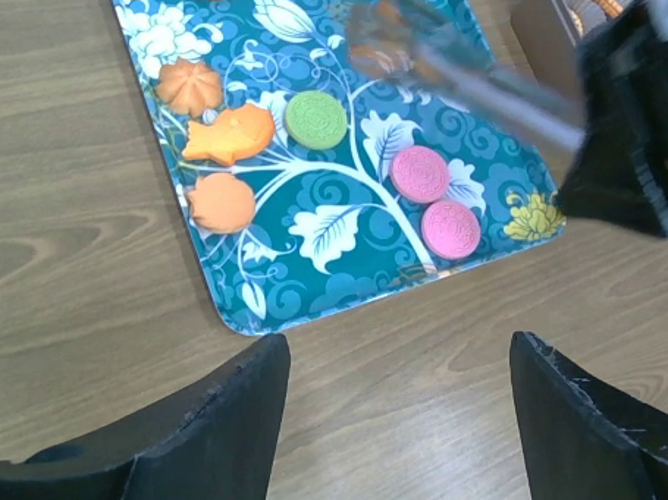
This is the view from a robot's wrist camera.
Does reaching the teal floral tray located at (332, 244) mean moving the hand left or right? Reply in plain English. In the photo, the teal floral tray located at (332, 244) is found to the left of the gripper.
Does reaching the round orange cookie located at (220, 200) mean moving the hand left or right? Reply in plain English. In the photo, the round orange cookie located at (220, 200) is found to the left of the gripper.
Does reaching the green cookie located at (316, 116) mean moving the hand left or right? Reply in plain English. In the photo, the green cookie located at (316, 116) is found to the left of the gripper.
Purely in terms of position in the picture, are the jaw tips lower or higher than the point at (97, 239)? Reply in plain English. In the picture, the jaw tips appear lower than the point at (97, 239).
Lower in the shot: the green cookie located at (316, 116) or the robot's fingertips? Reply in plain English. The robot's fingertips are lower in the shot.
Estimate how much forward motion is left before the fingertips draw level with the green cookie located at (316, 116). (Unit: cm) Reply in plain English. The fingertips would draw even with the green cookie located at (316, 116) after a forward move of 26.1 cm.
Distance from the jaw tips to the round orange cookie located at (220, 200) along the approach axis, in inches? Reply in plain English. The forward offset of the round orange cookie located at (220, 200) from the gripper's fingertips along the approach axis is 7.0 in.
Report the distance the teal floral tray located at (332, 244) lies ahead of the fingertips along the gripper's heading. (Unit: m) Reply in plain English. In the gripper's forward direction, the gap from the tips to the teal floral tray located at (332, 244) measures 0.178 m.
